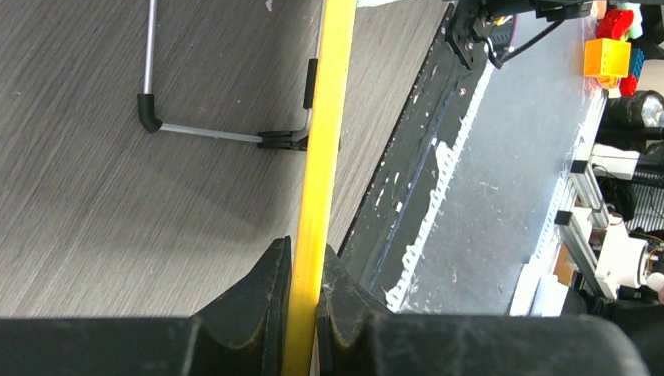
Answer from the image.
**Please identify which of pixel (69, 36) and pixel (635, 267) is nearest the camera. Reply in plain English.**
Pixel (69, 36) is the nearer one.

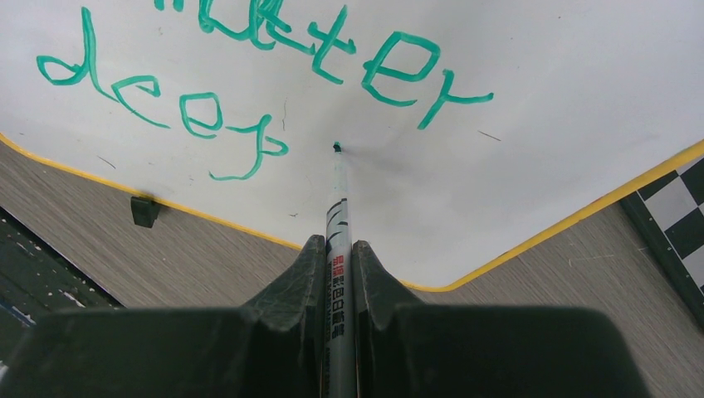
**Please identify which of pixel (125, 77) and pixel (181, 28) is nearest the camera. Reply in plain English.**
Pixel (181, 28) is the nearer one.

